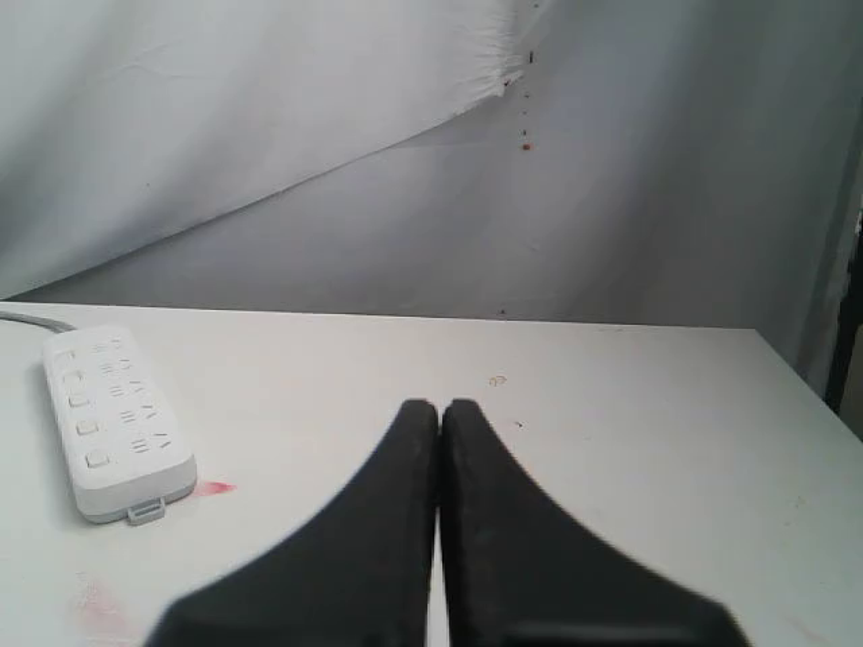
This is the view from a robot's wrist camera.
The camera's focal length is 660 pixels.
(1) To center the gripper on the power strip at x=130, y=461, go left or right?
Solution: Left.
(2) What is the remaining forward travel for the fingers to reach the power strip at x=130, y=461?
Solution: 27.4 centimeters.
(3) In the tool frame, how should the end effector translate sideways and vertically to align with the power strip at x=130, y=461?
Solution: Left by 19.5 centimeters, down by 18.1 centimeters.
